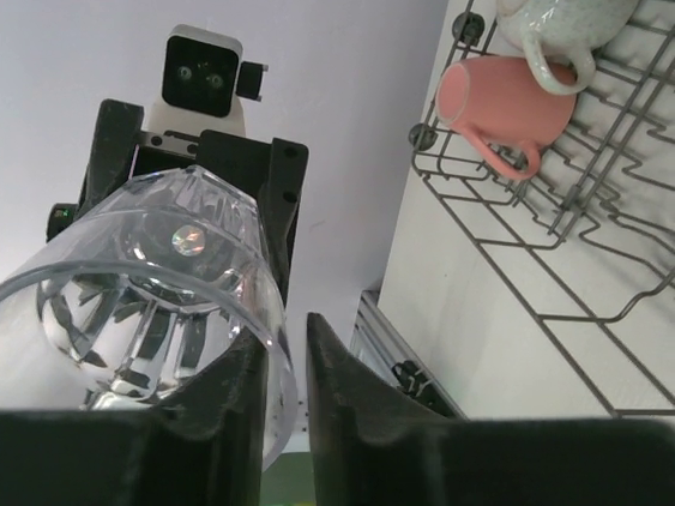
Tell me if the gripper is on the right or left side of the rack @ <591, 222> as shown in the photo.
Left.
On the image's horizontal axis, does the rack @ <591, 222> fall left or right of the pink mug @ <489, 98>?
Right.
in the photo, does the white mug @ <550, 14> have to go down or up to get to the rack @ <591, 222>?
Down.
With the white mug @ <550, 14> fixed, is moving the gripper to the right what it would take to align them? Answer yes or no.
Yes.
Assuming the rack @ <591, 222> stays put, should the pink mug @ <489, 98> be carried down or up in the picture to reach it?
Down.
